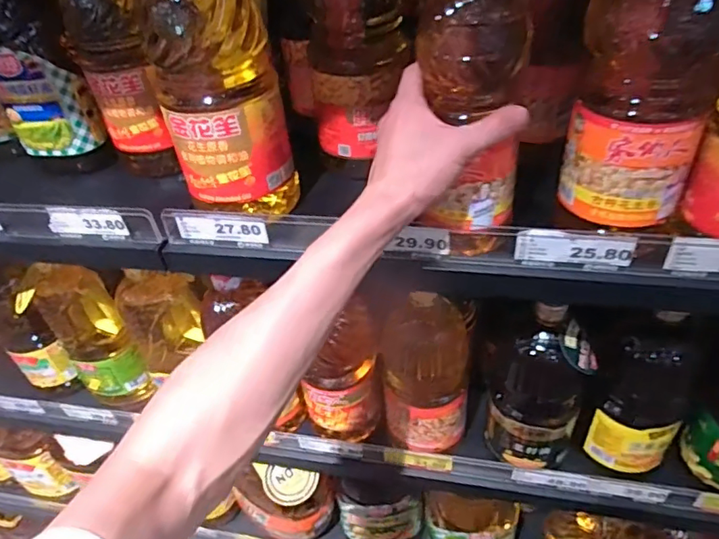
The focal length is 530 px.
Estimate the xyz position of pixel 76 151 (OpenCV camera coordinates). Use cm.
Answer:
(-33.5, -13.9, 62.9)

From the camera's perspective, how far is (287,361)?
1.197 feet

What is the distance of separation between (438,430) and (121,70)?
0.550m

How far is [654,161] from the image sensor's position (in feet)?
1.299

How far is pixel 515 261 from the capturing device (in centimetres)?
46.2

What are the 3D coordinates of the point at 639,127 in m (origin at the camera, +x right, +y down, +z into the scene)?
(0.203, -0.103, 0.386)

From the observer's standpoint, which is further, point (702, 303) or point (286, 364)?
point (702, 303)

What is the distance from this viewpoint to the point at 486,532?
84.6 cm

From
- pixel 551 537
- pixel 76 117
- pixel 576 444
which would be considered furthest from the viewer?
pixel 551 537

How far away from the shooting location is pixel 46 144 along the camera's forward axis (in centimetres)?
62.1

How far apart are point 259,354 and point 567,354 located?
34.6 centimetres

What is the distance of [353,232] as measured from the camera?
38.2 cm

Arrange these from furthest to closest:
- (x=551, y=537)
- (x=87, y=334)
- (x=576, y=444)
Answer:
(x=551, y=537)
(x=87, y=334)
(x=576, y=444)

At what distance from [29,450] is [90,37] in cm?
82.5

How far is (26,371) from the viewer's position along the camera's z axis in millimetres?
800

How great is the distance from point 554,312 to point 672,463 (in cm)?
29.0

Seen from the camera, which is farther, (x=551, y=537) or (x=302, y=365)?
(x=551, y=537)

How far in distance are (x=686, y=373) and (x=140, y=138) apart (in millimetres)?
642

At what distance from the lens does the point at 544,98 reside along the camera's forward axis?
0.524m

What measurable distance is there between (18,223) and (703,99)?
63.6 centimetres

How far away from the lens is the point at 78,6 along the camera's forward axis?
51.8 centimetres

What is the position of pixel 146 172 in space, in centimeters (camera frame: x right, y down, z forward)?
(-25.4, -11.5, 63.4)

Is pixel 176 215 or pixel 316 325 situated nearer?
pixel 316 325
